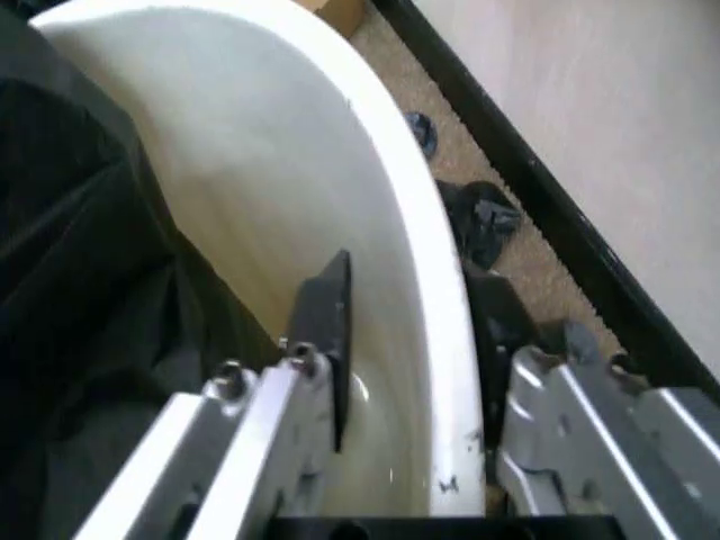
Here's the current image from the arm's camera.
What distance separates point (343, 203) from the camera, in cm? Roughly is fine. Digits only.
14
Could you figure out which of point (496, 133) and point (154, 32) is farther away?
point (496, 133)
Tell me how far into the scene point (674, 125) sits, measured from the camera. I need it in cm. Roughly is fine. Digits only.
21
Distance of point (424, 107) from the lens, in cm? Roughly is fine. Digits only.
44
point (596, 341) vs point (460, 111), which is further away
point (460, 111)
Could you tell me how far apart point (674, 125) and point (496, 133) really are, in cm? Roughly is fine. Digits only.
17
